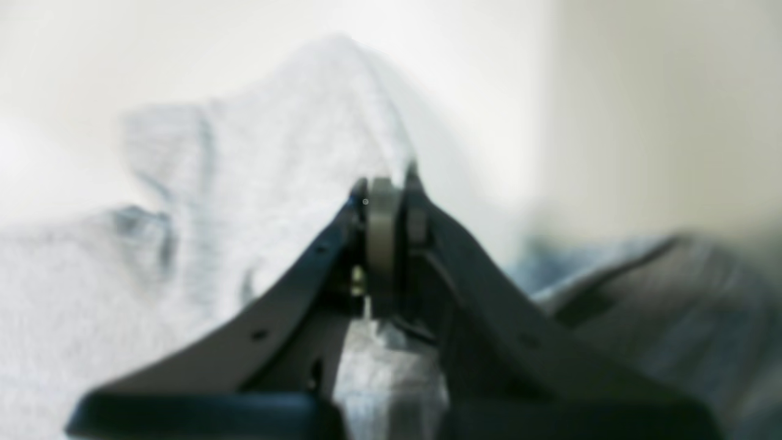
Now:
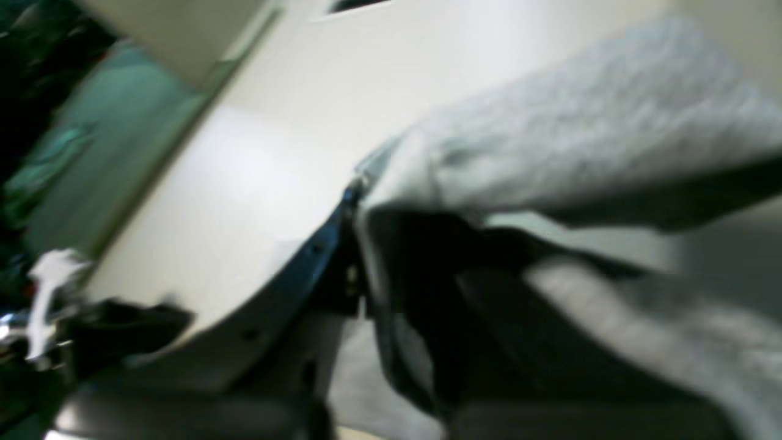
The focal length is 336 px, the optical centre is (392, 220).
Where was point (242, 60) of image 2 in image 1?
out of view
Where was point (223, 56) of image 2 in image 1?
out of view
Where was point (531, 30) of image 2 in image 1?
out of view
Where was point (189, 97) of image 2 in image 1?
out of view
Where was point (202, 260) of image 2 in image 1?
out of view
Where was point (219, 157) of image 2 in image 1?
out of view
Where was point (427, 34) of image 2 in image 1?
out of view
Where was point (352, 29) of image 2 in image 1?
out of view
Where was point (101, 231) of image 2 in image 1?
out of view
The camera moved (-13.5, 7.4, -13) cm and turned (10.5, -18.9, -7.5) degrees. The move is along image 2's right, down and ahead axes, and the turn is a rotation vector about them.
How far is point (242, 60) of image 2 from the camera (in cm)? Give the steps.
Match in image 1: out of view, so can't triangulate
Depth by eye ~ 66.3 cm
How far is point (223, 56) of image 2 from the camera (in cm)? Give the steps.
Match in image 1: out of view, so can't triangulate
Depth by eye ~ 71.7 cm
